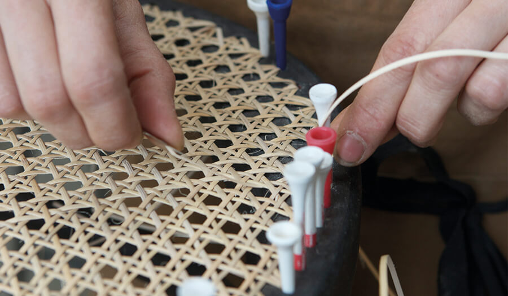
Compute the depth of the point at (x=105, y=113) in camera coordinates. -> 279 millimeters
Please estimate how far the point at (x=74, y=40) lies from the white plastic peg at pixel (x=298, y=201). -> 109 millimeters
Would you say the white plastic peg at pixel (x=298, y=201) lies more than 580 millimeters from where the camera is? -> No
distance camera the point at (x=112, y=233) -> 295 millimeters
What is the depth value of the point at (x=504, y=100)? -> 310 millimeters
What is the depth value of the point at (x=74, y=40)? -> 270 millimeters
